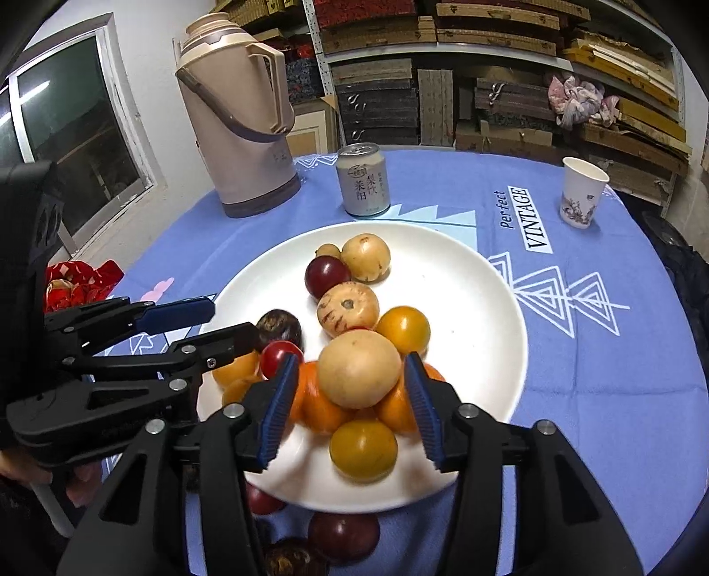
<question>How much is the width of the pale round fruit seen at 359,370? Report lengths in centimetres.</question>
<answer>4.3 centimetres</answer>
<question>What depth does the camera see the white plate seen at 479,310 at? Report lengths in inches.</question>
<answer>8.0 inches</answer>
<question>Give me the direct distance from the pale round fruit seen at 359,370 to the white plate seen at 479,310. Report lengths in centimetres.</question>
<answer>12.9 centimetres</answer>
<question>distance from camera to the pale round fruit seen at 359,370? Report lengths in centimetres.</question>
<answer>12.4 centimetres</answer>
